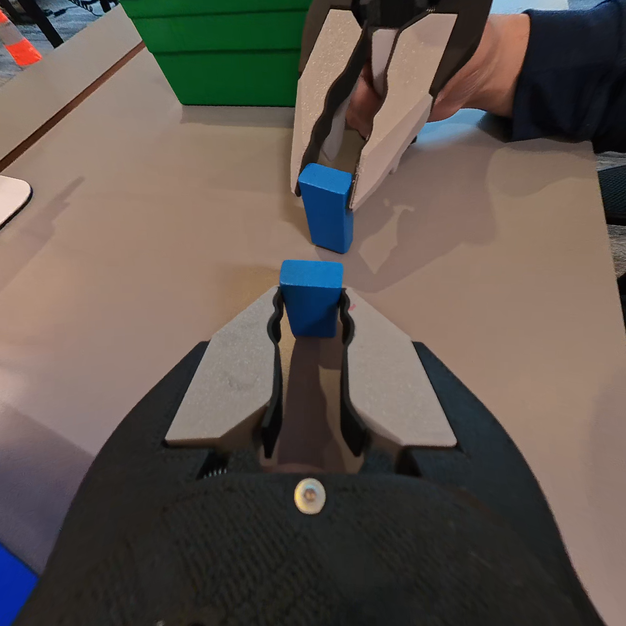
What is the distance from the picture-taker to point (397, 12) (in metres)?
0.146

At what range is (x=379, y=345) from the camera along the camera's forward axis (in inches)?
3.64

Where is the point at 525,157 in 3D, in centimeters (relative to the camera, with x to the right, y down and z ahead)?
(18.5, -13.5, 22.8)

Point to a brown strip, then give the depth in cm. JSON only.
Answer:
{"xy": [67, 112], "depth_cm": 34.2}

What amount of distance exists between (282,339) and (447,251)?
137mm

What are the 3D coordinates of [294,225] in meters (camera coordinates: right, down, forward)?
(-0.016, -0.073, 0.220)

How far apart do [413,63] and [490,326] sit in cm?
15.2

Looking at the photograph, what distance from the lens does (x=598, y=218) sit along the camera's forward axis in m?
0.194

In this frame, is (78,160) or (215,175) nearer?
(215,175)

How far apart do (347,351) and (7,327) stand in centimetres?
27.1

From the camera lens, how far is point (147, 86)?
0.351m

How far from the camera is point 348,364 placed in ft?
0.279

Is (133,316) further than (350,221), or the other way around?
(133,316)

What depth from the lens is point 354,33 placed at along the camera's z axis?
0.471ft

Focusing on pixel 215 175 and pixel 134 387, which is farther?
pixel 215 175

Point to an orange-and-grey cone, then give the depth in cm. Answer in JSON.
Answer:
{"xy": [17, 40], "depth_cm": 111.5}

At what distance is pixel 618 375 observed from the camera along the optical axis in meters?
0.147

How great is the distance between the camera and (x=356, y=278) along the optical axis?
19.2 cm

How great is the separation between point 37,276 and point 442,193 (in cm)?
34.8

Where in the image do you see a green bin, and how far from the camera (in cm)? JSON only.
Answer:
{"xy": [220, 67], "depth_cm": 27.4}

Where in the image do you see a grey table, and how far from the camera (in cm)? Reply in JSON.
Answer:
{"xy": [135, 237], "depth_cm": 23.1}
